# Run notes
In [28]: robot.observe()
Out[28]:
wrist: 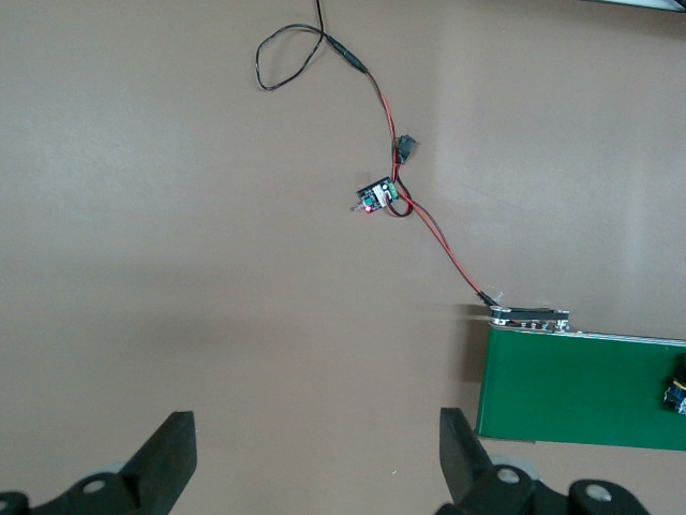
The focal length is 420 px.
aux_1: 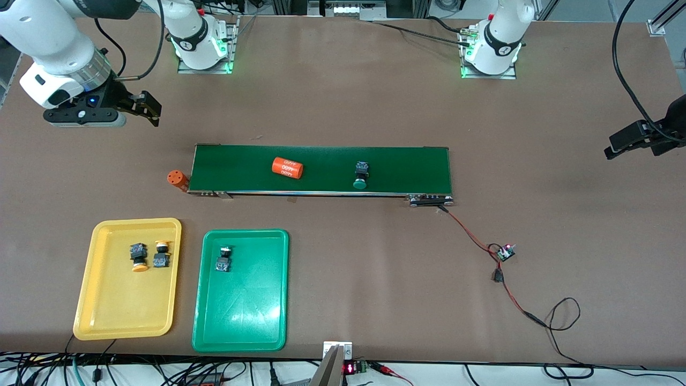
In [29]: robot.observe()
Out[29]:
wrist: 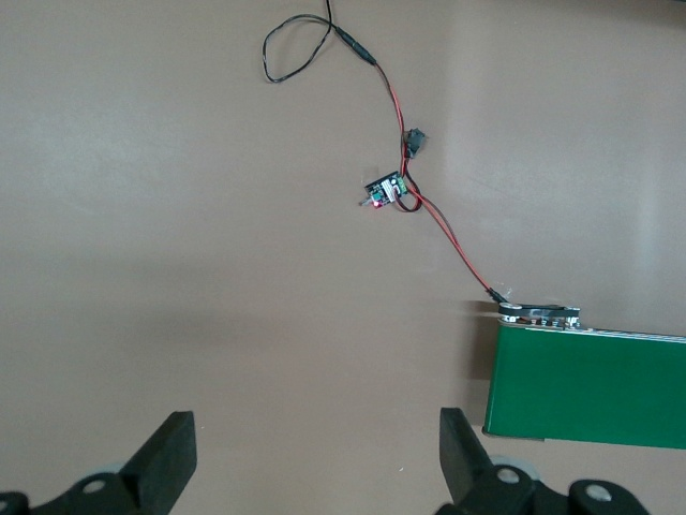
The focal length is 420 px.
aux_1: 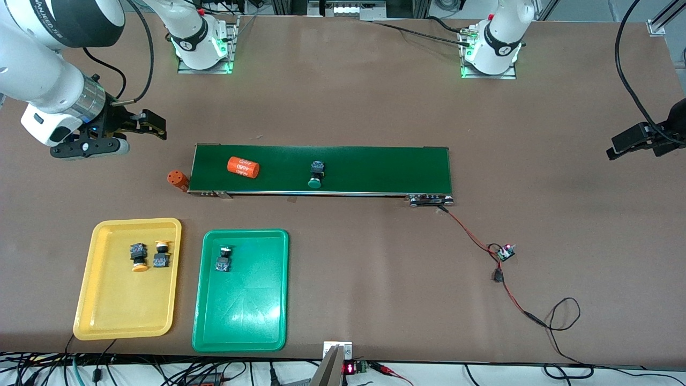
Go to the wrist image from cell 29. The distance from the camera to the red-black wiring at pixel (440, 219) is 58.6 cm.
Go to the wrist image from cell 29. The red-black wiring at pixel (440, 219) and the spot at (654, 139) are 32.4 cm apart.
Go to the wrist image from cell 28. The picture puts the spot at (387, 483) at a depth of 63.5 cm.
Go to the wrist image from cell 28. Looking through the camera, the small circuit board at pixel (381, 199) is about 58.0 cm away.
